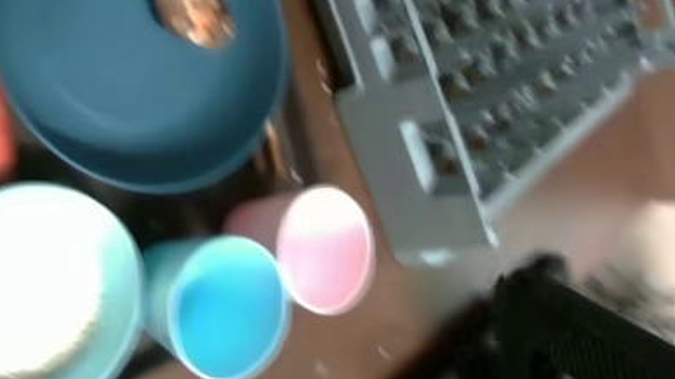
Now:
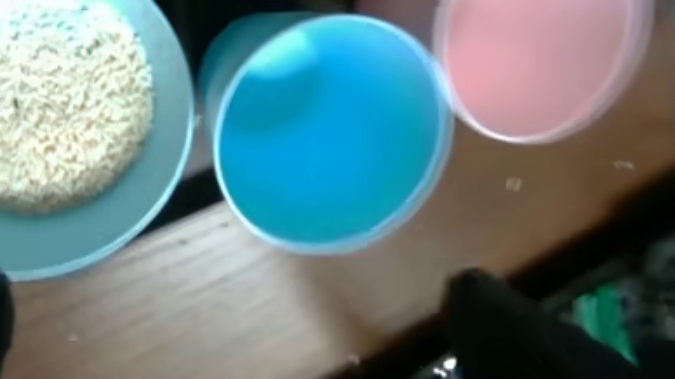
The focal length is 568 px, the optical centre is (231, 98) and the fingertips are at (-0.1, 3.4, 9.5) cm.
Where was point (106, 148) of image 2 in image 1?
[74, 338]
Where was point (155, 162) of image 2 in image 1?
[105, 343]
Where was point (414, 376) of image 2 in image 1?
out of view
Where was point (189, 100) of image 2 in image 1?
[136, 297]
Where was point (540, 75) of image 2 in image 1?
[328, 274]
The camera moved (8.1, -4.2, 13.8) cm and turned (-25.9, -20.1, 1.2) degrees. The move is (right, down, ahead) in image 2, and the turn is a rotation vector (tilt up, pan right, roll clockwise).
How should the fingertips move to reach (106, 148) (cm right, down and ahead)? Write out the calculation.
Same point in image 1: (74, 338)
Lens distortion: small
With the camera's turn undone = (74, 338) rotated by (25.9, 20.1, -1.2) degrees = (286, 64)
Shift in x = 286 - 106 = 180 px
Pixels from centre = 286 - 231 = 55 px
Depth = (focal length * move right - pixels from centre * move ahead) / shift = (568 * 8.1 - 55 * 13.8) / 180 = (4600.8 - 759) / 180 = 3841.8 / 180 = 21.3 cm
Right of the camera = (x - centre x) * depth / focal length = (106 - 231) * 21.3 / 568 = -4.7 cm
Down from the camera = (y - centre y) * depth / focal length = (148 - 98) * 21.3 / 568 = 1.9 cm
From the fingertips = (right, down, depth) - fingertips = (-4.7, 1.9, 21.3) - (-0.1, 3.4, 9.5) = (-4.6, -1.5, 11.8) cm
Between the fingers? no
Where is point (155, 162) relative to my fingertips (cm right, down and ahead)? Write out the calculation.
Same point in image 1: (105, 343)
Lens distortion: small
With the camera's turn undone = (105, 343) rotated by (25.9, 20.1, -1.2) degrees = (314, 69)
Shift in x = 314 - 155 = 159 px
Pixels from centre = 314 - 231 = 83 px
Depth = (focal length * move right - pixels from centre * move ahead) / shift = (568 * 8.1 - 83 * 13.8) / 159 = (4600.8 - 1145.4) / 159 = 3455.4 / 159 = 21.7 cm
Right of the camera = (x - centre x) * depth / focal length = (155 - 231) * 21.7 / 568 = -2.9 cm
Down from the camera = (y - centre y) * depth / focal length = (162 - 98) * 21.7 / 568 = 2.4 cm
From the fingertips = (right, down, depth) - fingertips = (-2.9, 2.4, 21.7) - (-0.1, 3.4, 9.5) = (-2.8, -1.0, 12.2) cm
Between the fingers? no
